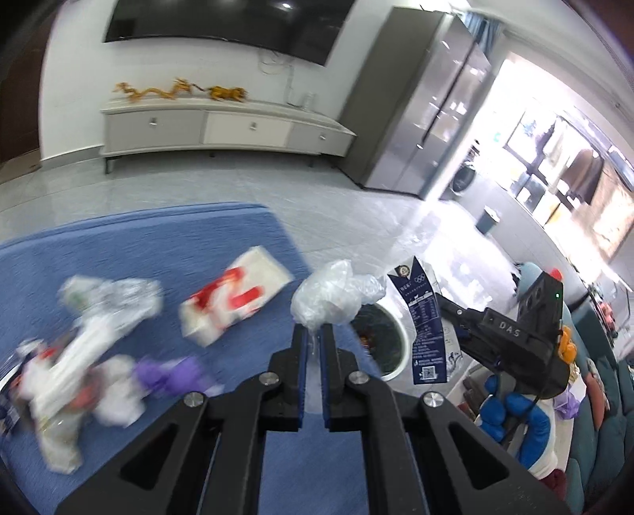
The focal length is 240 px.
Compare the spot at pixel (306,177) with the spot at pixel (506,390): which one is closer to the camera?
[A] the spot at pixel (306,177)
[B] the spot at pixel (506,390)
B
Judging from the image, how far is the spot at pixel (506,390) from the spot at pixel (323,169)?
[A] 2.0 m
[B] 0.7 m
[C] 1.2 m
[D] 0.4 m
A
Let me know the depth of the spot at pixel (285,87).
[A] 0.7 m
[B] 1.4 m
B
distance camera the spot at pixel (323,169)
[A] 1.9 m
[B] 9.0 m
[C] 0.9 m
[D] 4.2 m
A
how far away is the spot at pixel (286,106) from the camera in this shot
[A] 1.5 m
[B] 2.7 m
[C] 8.1 m
[D] 4.6 m
A
Depth of the spot at pixel (274,198) from the viewer?
[A] 2.2 m
[B] 1.4 m
B
Distance of the spot at pixel (286,106) relative to the spot at pixel (274,198)?
[A] 0.4 m
[B] 0.8 m
B
What's the spatial distance between the spot at pixel (340,409) and the spot at pixel (306,177)?
[A] 1.8 m
[B] 1.1 m
A
